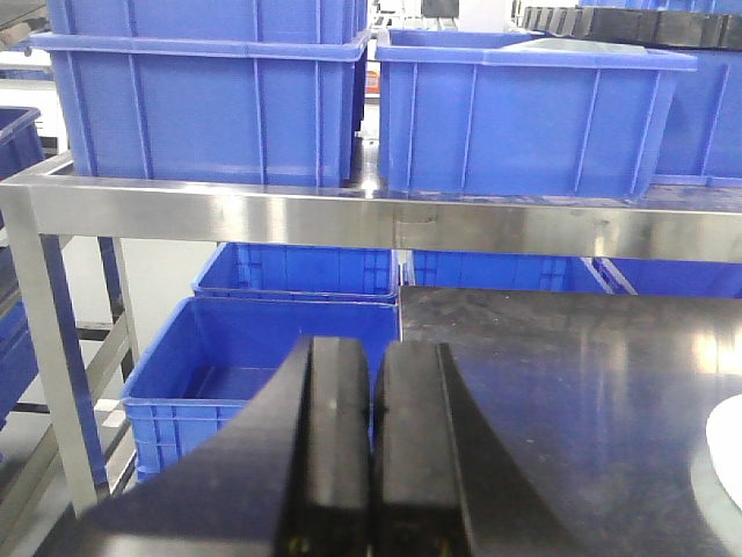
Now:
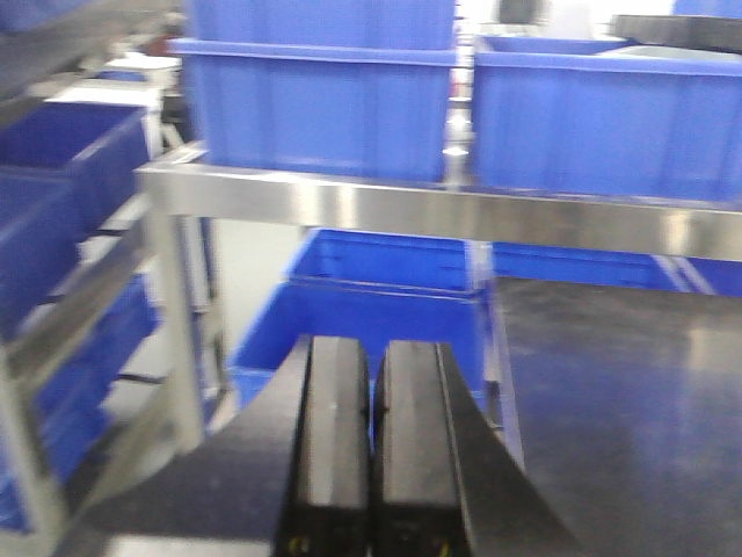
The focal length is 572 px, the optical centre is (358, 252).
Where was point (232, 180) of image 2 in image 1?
[109, 192]
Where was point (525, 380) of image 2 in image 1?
hidden
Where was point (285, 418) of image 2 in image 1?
on the gripper
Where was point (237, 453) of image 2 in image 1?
on the gripper
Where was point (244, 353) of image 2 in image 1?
[140, 381]
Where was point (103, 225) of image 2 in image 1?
out of view
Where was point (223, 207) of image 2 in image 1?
[100, 223]
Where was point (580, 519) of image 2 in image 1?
out of view
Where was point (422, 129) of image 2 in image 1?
[323, 130]
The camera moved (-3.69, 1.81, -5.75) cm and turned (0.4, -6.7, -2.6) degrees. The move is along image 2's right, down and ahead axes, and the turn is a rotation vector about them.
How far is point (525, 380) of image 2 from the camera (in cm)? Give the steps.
Match in image 1: hidden, so can't triangulate
Depth by eye ≈ 51.8 cm
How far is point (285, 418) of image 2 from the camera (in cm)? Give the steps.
Match in image 1: it moves with the camera, so can't triangulate
Depth by eye ≈ 8.8 cm
